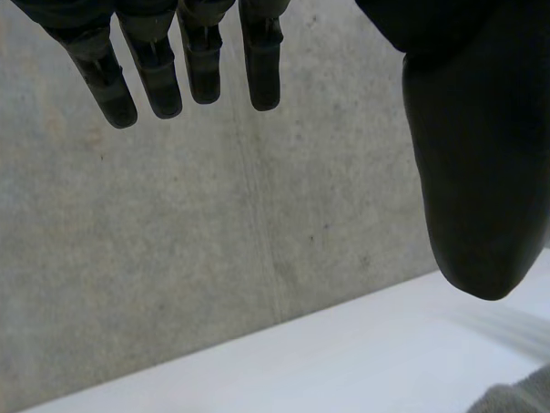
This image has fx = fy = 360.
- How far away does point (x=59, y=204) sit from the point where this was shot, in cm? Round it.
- Somewhere near 57cm.
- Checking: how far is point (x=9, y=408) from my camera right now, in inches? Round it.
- 22in, roughly.
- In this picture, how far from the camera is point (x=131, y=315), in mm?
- Close to 613mm.
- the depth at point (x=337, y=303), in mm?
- Somewhere near 744mm.
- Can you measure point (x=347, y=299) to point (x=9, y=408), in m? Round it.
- Straight line: 0.62m.
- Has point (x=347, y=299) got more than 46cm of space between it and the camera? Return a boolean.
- true
